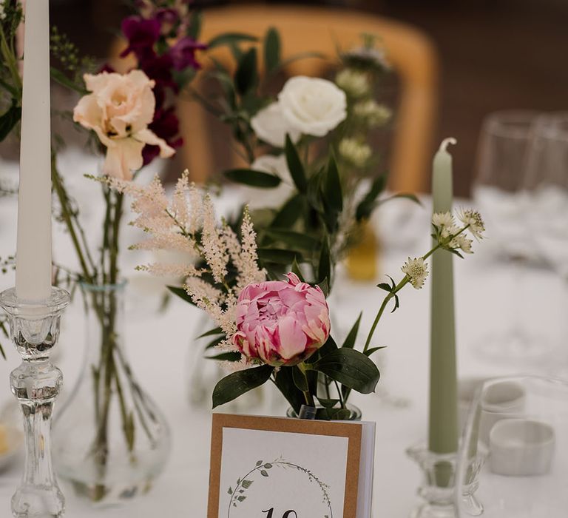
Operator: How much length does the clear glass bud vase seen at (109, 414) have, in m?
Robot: Best guess, 0.148 m.
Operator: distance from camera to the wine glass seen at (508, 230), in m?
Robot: Its depth is about 1.294 m.
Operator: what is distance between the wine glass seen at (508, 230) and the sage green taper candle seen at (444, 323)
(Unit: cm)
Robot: Approximately 44.1 cm.
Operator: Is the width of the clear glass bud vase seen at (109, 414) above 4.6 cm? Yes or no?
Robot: Yes.
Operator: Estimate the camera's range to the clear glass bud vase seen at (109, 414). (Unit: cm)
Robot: I'd estimate 91.3 cm.
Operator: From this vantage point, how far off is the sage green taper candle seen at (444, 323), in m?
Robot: I'd say 0.873 m.
